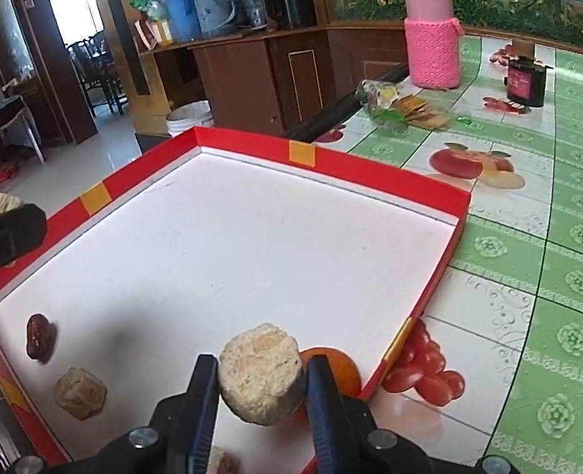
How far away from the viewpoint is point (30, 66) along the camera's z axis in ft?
9.822

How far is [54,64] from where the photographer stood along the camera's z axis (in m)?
2.801

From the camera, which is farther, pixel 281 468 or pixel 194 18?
pixel 194 18

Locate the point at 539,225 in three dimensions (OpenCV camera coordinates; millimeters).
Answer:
(182, -12, 238)

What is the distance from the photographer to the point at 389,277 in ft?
0.701

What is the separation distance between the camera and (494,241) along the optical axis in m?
0.234

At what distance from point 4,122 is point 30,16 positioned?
1.025 metres

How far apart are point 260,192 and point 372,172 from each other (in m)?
0.087

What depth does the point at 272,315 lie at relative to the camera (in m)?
0.201

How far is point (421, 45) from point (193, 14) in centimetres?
139.9

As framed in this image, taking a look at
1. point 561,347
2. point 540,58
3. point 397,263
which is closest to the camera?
point 561,347

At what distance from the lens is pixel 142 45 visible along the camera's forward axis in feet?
5.780

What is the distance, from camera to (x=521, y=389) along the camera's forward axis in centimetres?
14.8

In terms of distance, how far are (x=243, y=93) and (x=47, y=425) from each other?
1603 mm

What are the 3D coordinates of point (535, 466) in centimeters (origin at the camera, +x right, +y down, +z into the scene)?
(10.8, 9.4, 11.8)

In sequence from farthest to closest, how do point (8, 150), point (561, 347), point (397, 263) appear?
point (8, 150) > point (397, 263) > point (561, 347)

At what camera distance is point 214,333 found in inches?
7.68

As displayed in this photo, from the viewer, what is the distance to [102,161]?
262.4cm

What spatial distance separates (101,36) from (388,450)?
15.416 feet

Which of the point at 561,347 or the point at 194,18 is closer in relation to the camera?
the point at 561,347

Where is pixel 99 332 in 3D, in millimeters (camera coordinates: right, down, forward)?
(-113, 55, 201)

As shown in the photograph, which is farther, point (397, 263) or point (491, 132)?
point (491, 132)

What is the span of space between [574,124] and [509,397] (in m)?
0.413
